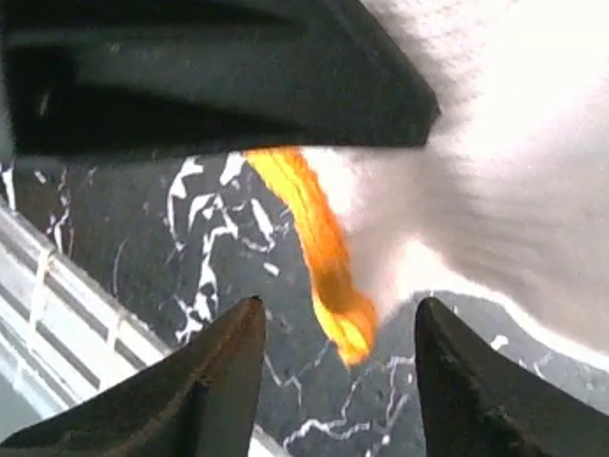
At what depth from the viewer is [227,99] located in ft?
0.423

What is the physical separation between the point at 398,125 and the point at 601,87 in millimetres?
45

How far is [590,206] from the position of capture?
15.1cm

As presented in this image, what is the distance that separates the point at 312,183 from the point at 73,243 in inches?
6.98

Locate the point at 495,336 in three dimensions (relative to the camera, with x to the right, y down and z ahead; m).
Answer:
(0.052, 0.029, 0.184)

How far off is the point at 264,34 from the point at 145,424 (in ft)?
0.233

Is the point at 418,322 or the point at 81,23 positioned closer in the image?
the point at 81,23

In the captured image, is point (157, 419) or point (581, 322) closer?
point (157, 419)

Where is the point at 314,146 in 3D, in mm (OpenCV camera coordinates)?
(2, -16, 138)

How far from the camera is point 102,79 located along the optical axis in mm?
125

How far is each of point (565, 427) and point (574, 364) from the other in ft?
0.349

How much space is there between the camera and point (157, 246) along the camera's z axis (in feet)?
0.853

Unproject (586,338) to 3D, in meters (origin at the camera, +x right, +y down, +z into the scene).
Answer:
(0.066, 0.026, 0.156)

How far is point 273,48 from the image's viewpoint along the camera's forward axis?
12.4 centimetres

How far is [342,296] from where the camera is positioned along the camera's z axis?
6.01 inches

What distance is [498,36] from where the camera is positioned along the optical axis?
0.139 meters

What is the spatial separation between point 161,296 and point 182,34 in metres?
0.165

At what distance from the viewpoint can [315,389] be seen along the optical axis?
0.757 ft

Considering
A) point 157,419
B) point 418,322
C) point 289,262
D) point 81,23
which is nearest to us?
point 157,419

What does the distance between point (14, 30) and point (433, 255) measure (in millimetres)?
100

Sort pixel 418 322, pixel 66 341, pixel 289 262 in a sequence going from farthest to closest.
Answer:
1. pixel 66 341
2. pixel 289 262
3. pixel 418 322

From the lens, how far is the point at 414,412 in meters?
0.208

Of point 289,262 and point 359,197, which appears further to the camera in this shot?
point 289,262
